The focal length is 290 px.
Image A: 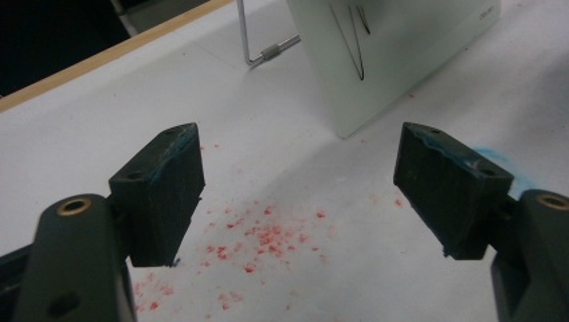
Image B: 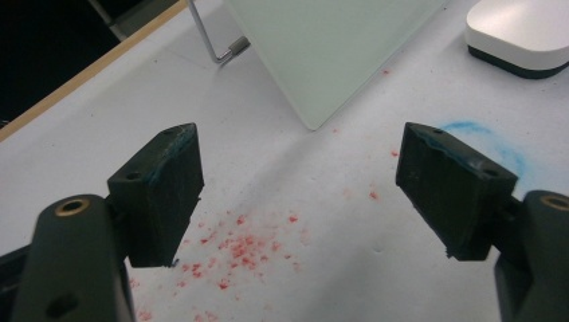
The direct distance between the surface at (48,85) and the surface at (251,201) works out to 160.7 centimetres.
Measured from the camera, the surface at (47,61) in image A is 129.5 centimetres away.
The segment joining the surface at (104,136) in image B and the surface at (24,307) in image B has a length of 26.0 centimetres.
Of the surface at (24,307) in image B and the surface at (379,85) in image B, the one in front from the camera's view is the surface at (24,307) in image B.
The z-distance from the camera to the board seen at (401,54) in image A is 21.3 centimetres.
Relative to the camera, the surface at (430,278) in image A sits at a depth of 14.0 centimetres.
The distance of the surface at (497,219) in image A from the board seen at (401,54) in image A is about 16.9 centimetres.
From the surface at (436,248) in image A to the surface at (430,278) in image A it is 1.6 centimetres.
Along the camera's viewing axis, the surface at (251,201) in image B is 17.8 centimetres out.
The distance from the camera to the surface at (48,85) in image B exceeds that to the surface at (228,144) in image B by 111.2 centimetres.
